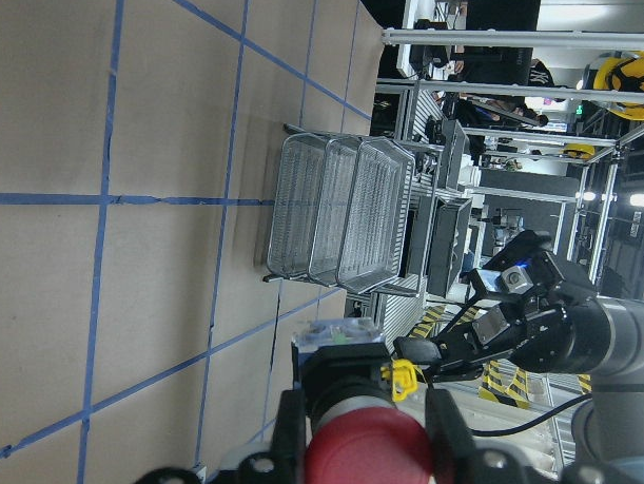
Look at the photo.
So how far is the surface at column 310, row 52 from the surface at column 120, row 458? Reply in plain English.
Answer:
Somewhere around 74.0 cm.
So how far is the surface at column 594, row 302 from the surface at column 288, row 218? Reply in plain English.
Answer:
Somewhere around 58.8 cm.
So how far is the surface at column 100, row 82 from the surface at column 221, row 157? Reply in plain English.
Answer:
Somewhere around 23.9 cm.
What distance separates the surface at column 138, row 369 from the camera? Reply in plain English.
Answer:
Approximately 62.2 cm.
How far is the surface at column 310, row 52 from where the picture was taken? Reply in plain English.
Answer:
About 92.2 cm.
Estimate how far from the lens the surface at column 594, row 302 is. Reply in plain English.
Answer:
41.3 cm, roughly.
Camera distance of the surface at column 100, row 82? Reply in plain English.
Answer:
It's 48.8 cm away.
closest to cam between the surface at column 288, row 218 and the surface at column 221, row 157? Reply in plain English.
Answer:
It's the surface at column 221, row 157.
